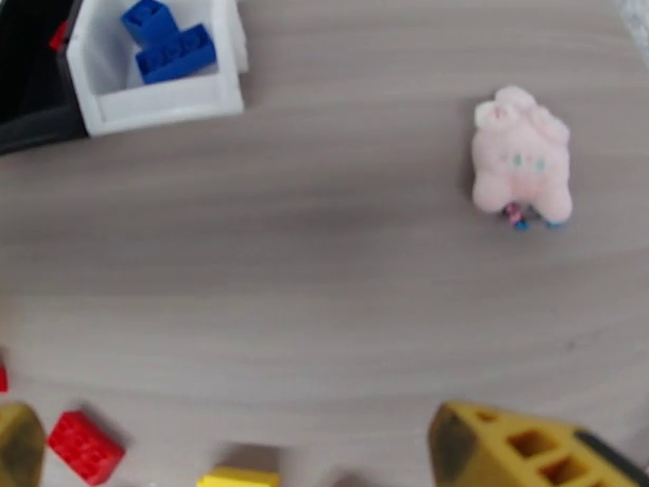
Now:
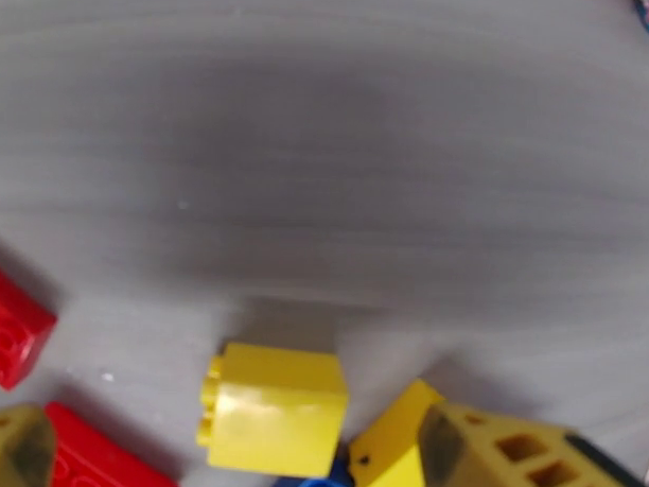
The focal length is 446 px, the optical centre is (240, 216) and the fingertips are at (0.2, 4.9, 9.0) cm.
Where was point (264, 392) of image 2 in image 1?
[227, 482]
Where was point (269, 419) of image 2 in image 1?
out of view
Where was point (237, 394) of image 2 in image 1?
[213, 482]
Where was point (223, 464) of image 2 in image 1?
out of view
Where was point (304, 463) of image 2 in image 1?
out of view
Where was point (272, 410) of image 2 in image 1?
out of view
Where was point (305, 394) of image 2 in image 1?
[250, 484]
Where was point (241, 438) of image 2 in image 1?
out of view
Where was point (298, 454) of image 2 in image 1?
out of view
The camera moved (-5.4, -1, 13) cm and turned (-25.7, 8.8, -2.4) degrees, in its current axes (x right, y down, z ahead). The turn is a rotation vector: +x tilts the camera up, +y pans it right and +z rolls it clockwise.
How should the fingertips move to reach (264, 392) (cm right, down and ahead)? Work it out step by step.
Same point in image 1: (227, 482)
Lens distortion: too large to triangulate
Depth by eye ≈ 11.8 cm
Right of the camera ≈ 0.7 cm
Down from the camera ≈ 4.9 cm
Offset = (right, down, depth) − fingertips = (0.7, 4.9, 11.8) − (0.2, 4.9, 9.0) = (0.5, 0.0, 2.8) cm
Would the fingertips close on that exact spot? no
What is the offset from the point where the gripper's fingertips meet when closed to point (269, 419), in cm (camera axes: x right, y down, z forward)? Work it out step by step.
Same point in image 1: out of view, so can't triangulate
Depth by eye ≈ 11.8 cm
Right of the camera ≈ 0.8 cm
Down from the camera ≈ 5.8 cm
Offset = (right, down, depth) − fingertips = (0.8, 5.8, 11.8) − (0.2, 4.9, 9.0) = (0.6, 0.9, 2.8) cm
Would the fingertips close on that exact spot? no
